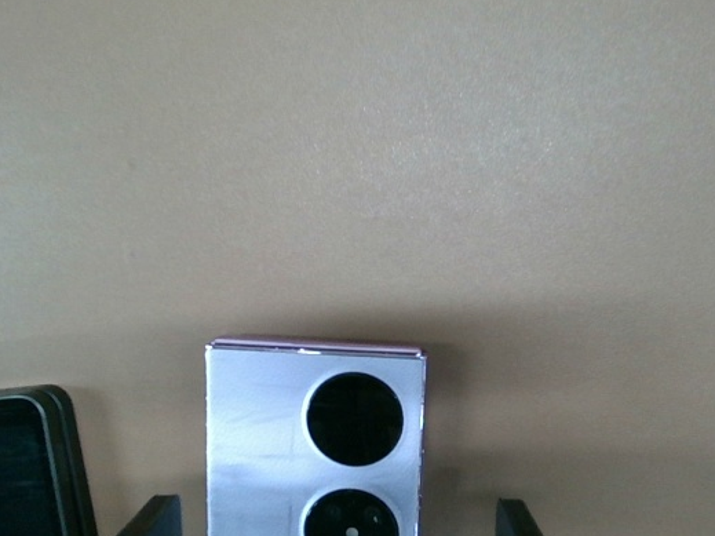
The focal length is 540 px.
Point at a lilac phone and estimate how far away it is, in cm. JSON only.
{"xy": [314, 462], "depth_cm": 18.0}
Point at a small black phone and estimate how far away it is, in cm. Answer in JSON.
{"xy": [4, 474], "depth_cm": 19.2}
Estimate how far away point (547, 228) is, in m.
0.179
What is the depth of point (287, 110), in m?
0.182
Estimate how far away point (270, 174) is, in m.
0.185
